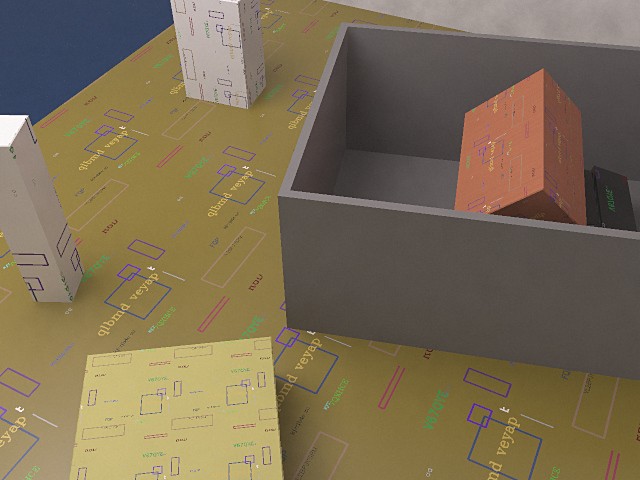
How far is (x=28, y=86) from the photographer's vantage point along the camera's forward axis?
2.15 m

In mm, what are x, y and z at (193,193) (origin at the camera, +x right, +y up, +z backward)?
(-151, 55, -822)

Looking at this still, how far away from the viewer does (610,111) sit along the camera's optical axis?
0.77 metres

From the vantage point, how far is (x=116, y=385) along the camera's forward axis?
560 mm

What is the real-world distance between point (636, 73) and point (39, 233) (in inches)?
24.60

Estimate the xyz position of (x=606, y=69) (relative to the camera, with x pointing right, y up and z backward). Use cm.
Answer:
(30.5, 18.2, -73.6)

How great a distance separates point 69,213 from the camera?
0.80m

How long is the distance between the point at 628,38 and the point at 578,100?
0.30m

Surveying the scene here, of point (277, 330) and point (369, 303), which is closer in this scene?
point (369, 303)

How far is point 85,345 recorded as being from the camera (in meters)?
0.66

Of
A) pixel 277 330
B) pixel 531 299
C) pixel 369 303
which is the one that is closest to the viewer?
pixel 531 299

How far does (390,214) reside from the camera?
0.55 metres

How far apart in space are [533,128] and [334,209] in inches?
7.94

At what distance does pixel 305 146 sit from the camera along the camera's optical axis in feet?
1.98

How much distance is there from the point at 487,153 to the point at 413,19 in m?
0.56

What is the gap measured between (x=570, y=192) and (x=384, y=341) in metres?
0.22

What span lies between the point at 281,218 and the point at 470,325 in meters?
0.20

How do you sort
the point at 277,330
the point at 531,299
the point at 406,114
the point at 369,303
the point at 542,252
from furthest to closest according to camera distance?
the point at 406,114, the point at 277,330, the point at 369,303, the point at 531,299, the point at 542,252

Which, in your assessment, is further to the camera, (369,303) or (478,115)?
(478,115)

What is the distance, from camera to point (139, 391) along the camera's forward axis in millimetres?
556

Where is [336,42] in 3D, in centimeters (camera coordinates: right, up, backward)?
(1.8, 21.0, -73.4)

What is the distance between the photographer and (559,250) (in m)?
0.54
